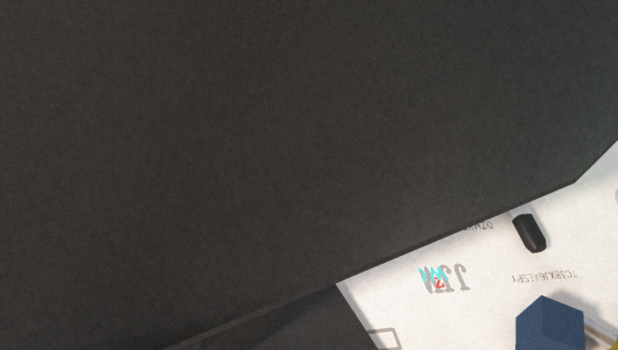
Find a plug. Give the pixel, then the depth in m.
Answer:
[527,229], 0.705 m

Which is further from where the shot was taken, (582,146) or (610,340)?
(610,340)

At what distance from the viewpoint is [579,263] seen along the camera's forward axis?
72.1cm

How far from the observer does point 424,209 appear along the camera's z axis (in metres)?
0.47

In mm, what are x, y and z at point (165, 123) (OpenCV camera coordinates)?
(-41, -15, 250)

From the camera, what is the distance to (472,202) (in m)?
0.51

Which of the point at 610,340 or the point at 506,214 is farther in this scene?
the point at 506,214

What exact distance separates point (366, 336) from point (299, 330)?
0.158 feet

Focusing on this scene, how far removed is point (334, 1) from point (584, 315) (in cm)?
49.2

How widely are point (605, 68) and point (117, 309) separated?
0.878 feet

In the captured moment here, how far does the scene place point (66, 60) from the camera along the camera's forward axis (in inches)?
7.99

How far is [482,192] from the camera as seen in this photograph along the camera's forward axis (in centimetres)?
50.7

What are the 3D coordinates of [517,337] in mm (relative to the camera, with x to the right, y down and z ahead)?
(153, 120, 643)

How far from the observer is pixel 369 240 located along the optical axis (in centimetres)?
45.9

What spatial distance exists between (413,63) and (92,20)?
14.2cm

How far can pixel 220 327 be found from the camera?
0.44 m

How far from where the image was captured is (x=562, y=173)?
1.907ft

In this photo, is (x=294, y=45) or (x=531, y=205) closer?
(x=294, y=45)
